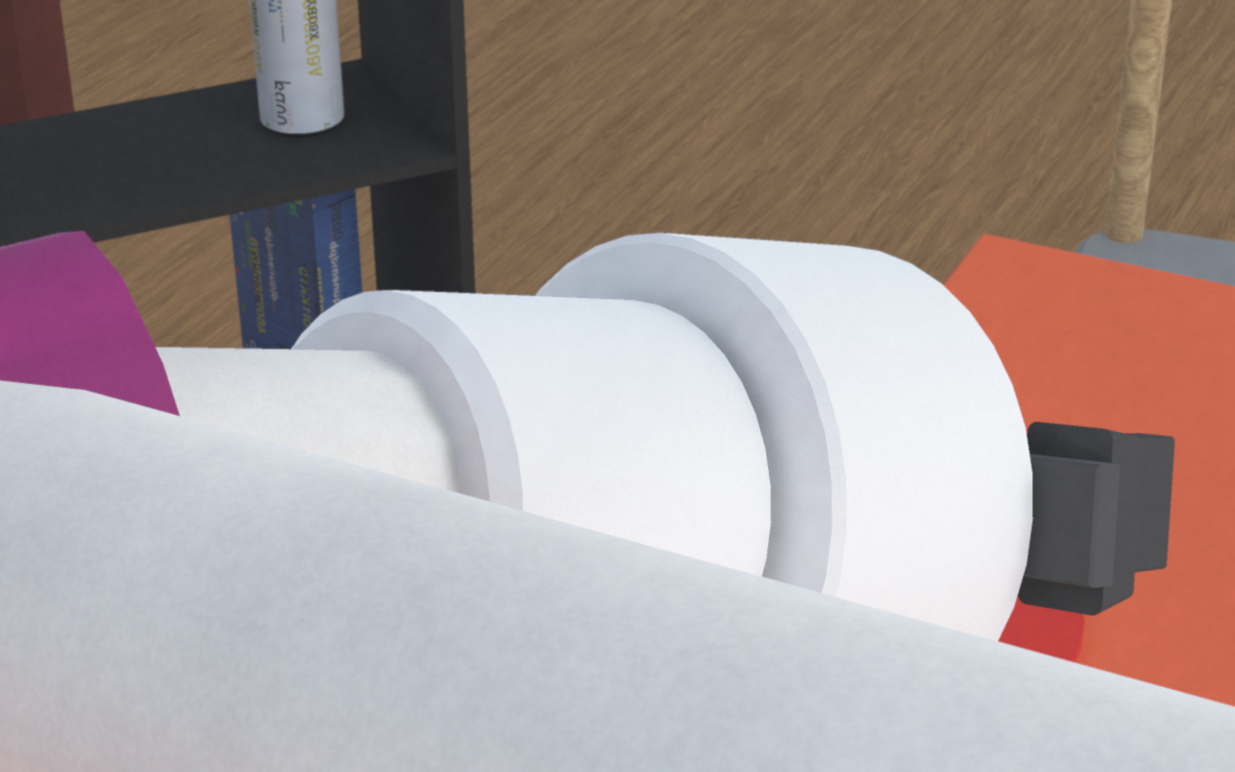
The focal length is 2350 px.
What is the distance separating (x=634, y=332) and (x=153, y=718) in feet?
0.446

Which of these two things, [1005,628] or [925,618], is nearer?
[925,618]

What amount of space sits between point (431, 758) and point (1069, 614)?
505mm

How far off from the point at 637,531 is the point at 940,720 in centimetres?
14.5

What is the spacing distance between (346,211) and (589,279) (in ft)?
3.883

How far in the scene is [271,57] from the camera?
145.1 cm

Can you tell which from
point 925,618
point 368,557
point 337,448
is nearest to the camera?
point 368,557

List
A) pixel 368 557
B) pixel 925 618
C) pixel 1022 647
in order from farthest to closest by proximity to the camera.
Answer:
pixel 1022 647
pixel 925 618
pixel 368 557

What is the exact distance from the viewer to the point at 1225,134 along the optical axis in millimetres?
2974

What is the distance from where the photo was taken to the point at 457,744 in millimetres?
186

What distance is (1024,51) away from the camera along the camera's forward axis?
3.207m

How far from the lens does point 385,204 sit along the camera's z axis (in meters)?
1.614

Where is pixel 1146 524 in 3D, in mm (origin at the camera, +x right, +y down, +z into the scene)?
(88, 23, 391)

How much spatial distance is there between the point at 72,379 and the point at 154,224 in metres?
1.159

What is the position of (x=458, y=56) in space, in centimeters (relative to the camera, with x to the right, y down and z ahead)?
(-9.6, -20.0, 142.5)

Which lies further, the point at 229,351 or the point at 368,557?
the point at 229,351

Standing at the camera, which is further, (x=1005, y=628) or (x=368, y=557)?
(x=1005, y=628)

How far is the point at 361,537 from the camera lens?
206 millimetres

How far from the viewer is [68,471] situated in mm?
227

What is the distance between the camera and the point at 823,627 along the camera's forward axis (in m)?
0.182

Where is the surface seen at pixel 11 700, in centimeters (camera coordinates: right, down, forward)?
(-5.7, 2.9, 22.0)

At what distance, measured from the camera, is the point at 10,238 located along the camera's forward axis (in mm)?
1363
